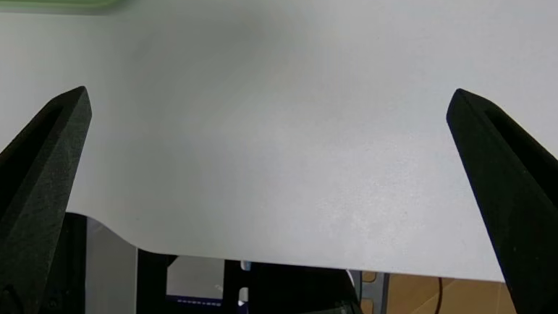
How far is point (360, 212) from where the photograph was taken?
12.81 inches

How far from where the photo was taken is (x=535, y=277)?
0.287ft

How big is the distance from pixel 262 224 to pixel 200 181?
0.052 m

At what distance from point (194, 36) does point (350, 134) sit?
122mm

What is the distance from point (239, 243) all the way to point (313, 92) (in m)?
0.115

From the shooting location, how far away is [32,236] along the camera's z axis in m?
0.084

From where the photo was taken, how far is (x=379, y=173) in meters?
0.321

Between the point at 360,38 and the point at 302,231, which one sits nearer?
the point at 360,38

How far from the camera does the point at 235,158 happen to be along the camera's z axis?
318mm

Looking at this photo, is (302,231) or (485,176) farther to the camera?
(302,231)

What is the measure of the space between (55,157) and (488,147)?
0.298 ft

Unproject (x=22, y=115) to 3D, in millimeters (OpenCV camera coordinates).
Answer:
(-181, -29, 312)

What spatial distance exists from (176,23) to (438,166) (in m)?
0.196

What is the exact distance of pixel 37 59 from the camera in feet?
1.001

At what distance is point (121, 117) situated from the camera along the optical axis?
31.3 cm

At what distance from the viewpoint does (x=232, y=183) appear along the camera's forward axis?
0.321 m

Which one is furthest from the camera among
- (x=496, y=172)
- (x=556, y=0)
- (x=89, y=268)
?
(x=89, y=268)

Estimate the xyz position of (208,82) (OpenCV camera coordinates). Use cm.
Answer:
(-4.8, -5.0, 31.0)

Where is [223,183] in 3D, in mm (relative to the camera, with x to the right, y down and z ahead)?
(-39, 18, 321)

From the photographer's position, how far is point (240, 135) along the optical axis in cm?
31.6

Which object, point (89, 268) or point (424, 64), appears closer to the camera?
point (424, 64)

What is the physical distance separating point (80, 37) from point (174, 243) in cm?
15.7

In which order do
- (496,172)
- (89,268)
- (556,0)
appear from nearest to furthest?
(496,172)
(556,0)
(89,268)
